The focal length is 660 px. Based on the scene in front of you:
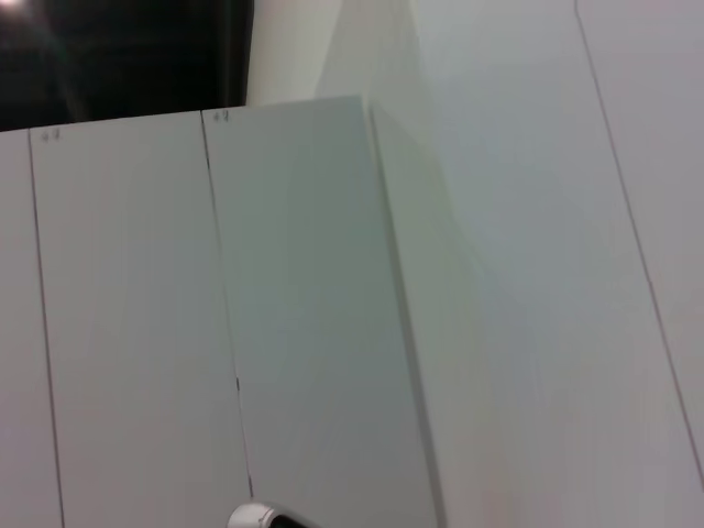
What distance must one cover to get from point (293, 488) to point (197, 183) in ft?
2.138

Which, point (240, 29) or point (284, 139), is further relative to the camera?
point (240, 29)

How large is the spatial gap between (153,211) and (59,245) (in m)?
0.196

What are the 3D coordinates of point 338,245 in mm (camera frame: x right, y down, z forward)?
(-44, -42, 1378)

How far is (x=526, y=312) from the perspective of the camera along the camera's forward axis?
818mm

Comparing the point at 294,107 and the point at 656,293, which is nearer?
the point at 656,293

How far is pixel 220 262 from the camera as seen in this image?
136.7cm

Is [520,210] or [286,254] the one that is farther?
[286,254]

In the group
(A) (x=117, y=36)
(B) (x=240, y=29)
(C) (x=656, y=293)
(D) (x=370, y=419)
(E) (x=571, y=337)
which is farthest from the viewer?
(A) (x=117, y=36)

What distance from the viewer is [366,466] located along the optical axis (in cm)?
126.3

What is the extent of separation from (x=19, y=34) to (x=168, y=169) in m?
3.039

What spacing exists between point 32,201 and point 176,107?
3268 mm

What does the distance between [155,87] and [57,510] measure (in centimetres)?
355.1

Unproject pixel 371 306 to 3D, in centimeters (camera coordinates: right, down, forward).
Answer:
(2.4, 8.2, 134.4)

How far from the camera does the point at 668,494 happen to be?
0.608 m

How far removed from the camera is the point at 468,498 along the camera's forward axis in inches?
42.65

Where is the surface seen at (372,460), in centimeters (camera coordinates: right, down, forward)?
(2.4, 36.8, 126.6)

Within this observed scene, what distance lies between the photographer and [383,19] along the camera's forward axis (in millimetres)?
1245

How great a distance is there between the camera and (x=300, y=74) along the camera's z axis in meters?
2.057

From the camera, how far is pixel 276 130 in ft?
4.743

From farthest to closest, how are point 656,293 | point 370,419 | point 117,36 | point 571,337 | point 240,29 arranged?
point 117,36
point 240,29
point 370,419
point 571,337
point 656,293

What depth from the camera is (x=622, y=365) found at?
2.139 ft

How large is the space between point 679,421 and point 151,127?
120.6 cm
